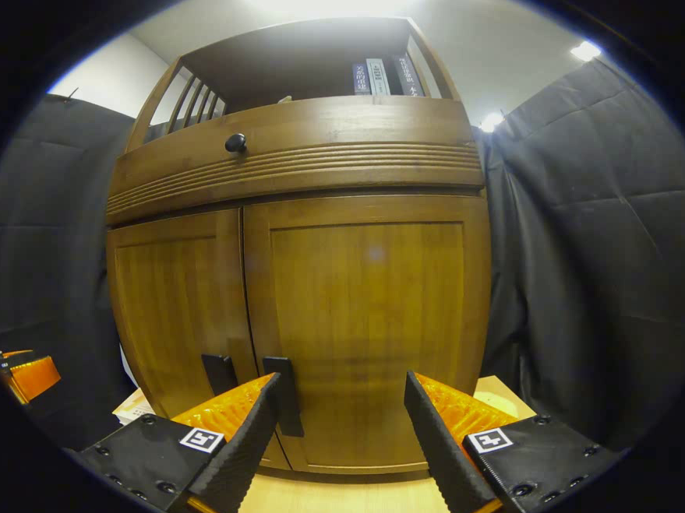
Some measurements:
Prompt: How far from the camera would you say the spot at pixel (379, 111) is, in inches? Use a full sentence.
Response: The spot at pixel (379, 111) is at a depth of 10.0 in.

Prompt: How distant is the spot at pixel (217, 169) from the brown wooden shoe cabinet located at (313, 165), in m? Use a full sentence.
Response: The brown wooden shoe cabinet located at (313, 165) and the spot at pixel (217, 169) are 0.122 m apart.

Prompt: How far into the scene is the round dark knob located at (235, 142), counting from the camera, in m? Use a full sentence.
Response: The round dark knob located at (235, 142) appears at a camera distance of 0.247 m.

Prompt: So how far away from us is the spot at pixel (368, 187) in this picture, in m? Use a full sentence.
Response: In this image, the depth of the spot at pixel (368, 187) is roughly 0.254 m.

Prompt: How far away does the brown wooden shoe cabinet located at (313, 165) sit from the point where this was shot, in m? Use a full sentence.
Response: The z-distance from the camera to the brown wooden shoe cabinet located at (313, 165) is 0.254 m.

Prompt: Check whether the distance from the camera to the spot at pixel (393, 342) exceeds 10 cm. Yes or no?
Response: Yes.

